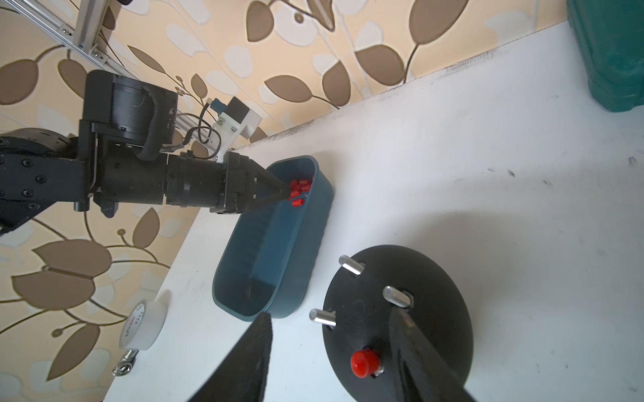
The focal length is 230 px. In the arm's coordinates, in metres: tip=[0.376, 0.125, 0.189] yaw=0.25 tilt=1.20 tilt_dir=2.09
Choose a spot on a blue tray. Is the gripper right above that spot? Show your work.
Blue tray: at (262, 274)
Where the gripper would land: (391, 344)
Gap right in the picture ≈ -0.263 m
Gap up in the picture ≈ 0.124 m
Picture right, in the arm's axes = (cos(yaw), sin(yaw)) = (cos(0.25), sin(0.25)) = (0.969, 0.247)
Picture up, in the arm's axes = (-sin(yaw), cos(yaw)) = (-0.247, 0.969)
Move = gap right * picture right + gap up * picture up = -0.263 * (0.969, 0.247) + 0.124 * (-0.247, 0.969) = (-0.285, 0.055) m
Target = tip + move = (0.376, 0.125) + (-0.285, 0.055) = (0.091, 0.180) m
Length of the move = sqrt((-0.285)^2 + 0.055^2) = 0.290 m
Lined up (within 0.02 m)? 0.290 >= 0.02, so no
